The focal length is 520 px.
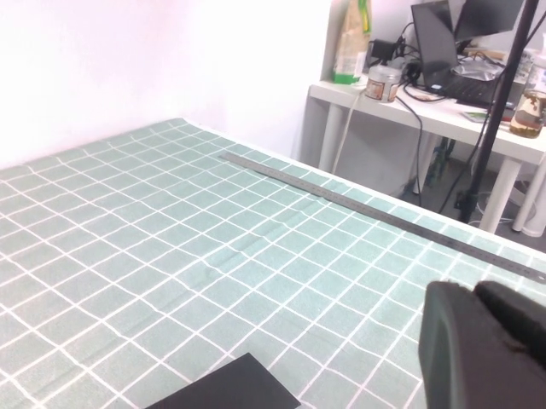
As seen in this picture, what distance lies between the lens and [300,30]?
1.205 metres

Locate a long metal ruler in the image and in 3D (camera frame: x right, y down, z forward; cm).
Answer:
(375, 214), at (14.7, -0.2, 72.2)

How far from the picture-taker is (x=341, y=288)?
57.1 centimetres

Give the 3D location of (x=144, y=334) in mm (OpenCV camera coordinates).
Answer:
(-115, 109, 478)

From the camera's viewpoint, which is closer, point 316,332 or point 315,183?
point 316,332

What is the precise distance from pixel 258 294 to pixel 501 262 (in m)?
0.325

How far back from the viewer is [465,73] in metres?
1.501

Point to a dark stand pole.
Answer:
[495, 128]

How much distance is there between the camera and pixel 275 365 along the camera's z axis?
0.465 m

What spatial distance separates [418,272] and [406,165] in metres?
1.525

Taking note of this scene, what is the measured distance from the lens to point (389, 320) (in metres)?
0.535

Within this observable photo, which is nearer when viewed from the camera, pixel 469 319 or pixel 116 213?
pixel 469 319

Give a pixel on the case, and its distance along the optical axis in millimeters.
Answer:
(231, 388), 405 millimeters

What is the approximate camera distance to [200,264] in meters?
0.579

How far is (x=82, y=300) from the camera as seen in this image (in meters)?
0.507

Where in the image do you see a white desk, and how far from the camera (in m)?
[426,106], 1.253 m

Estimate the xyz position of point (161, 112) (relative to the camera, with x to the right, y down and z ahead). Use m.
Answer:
(-0.198, -0.191, 0.950)

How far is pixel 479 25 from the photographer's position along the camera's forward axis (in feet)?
5.567

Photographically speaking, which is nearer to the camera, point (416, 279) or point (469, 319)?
point (469, 319)

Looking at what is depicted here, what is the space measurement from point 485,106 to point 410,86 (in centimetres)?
20.7

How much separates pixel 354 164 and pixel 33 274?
1292 mm
